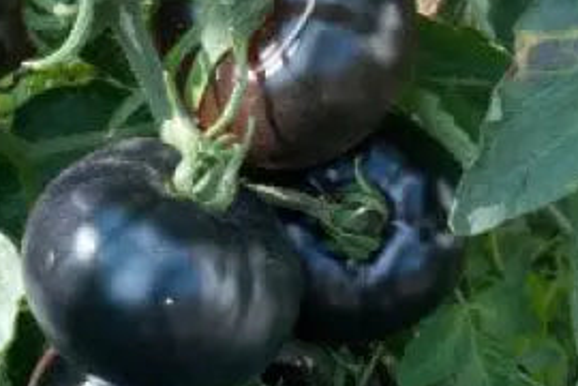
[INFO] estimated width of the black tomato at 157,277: 6.3 cm
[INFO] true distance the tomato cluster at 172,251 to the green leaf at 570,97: 9.5 cm
